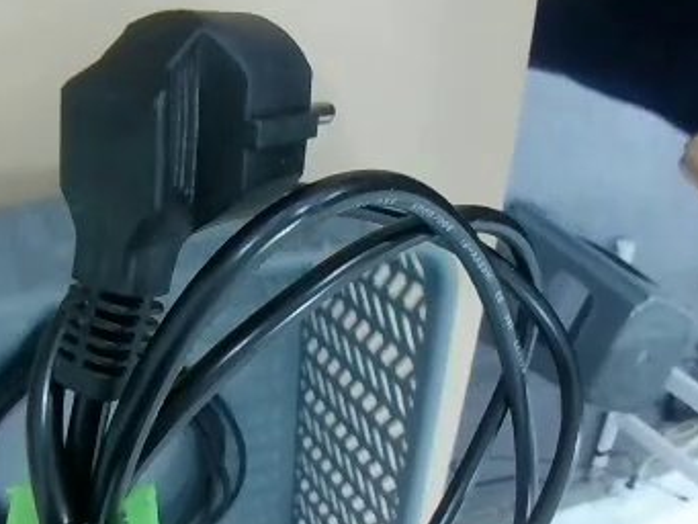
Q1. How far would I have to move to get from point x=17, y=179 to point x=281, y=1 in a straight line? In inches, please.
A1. 5.9 inches

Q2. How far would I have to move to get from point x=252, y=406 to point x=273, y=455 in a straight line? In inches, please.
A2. 1.4 inches

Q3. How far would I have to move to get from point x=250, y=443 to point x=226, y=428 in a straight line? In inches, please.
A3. 1.0 inches

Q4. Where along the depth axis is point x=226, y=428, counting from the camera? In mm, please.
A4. 372 millimetres

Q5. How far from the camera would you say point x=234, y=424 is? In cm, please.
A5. 37.7 centimetres

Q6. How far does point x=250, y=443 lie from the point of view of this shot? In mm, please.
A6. 391 millimetres

